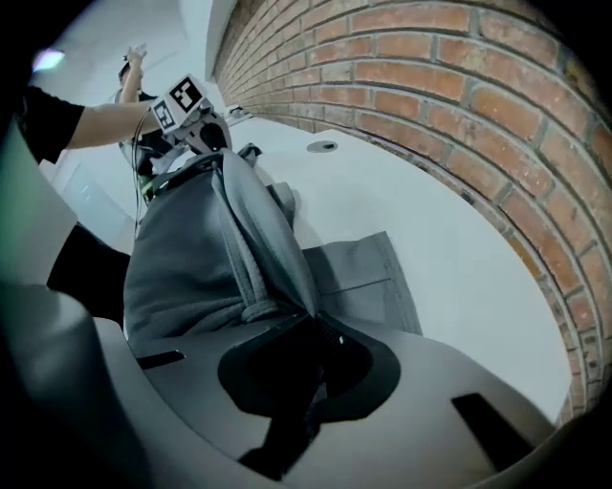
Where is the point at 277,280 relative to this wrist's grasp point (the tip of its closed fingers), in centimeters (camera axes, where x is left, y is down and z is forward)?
(2.4, -2.2, 1.2)

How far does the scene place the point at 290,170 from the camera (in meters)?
0.233

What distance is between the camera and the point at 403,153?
0.255 metres

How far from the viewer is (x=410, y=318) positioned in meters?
0.098

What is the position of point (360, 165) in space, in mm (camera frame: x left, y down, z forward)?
(-78, -130, 216)

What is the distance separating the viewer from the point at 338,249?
0.145 m

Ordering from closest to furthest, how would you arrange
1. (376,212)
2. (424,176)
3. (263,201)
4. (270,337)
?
(270,337)
(263,201)
(376,212)
(424,176)

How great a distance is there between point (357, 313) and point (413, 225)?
114 mm

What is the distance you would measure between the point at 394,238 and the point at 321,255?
7.8 cm

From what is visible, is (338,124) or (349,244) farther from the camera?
(338,124)

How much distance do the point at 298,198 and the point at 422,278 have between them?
0.170 meters

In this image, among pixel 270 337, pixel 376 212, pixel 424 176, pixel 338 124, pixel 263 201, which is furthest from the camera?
pixel 338 124

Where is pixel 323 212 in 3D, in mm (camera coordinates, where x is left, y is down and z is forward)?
(-12, -38, 170)

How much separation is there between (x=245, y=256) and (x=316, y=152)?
24.7cm

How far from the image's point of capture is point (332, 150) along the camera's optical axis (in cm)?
25.7

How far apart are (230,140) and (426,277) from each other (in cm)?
42.1

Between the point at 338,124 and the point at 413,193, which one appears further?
the point at 338,124

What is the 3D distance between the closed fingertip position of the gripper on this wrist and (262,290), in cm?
3.9

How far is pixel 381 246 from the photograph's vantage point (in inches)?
5.32

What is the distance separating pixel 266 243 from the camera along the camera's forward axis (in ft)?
0.411

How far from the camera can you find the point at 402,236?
0.139 metres

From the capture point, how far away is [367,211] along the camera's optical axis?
0.532ft

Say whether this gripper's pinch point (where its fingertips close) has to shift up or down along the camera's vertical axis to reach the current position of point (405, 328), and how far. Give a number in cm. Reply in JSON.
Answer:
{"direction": "down", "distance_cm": 2.4}

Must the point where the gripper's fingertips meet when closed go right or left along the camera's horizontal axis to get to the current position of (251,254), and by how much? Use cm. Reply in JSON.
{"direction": "left", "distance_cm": 4.9}

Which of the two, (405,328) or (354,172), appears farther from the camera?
(354,172)

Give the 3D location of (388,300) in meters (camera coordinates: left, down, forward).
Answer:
(-0.068, 0.052, 0.119)

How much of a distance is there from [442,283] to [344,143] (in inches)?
12.00
